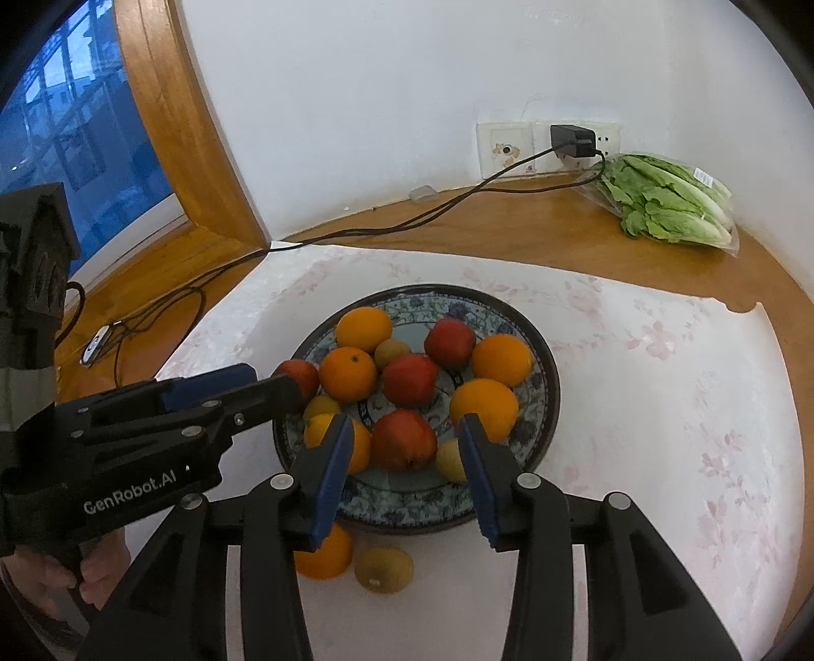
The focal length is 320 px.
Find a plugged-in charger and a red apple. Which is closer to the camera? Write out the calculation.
Plugged-in charger: pixel (572, 140), depth ≈ 31.1 cm
Red apple: pixel (404, 440), depth ≈ 14.5 cm
Depths: 14.5 < 31.1
Answer: red apple
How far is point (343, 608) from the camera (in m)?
0.116
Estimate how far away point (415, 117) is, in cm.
33.8
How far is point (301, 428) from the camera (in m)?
0.185
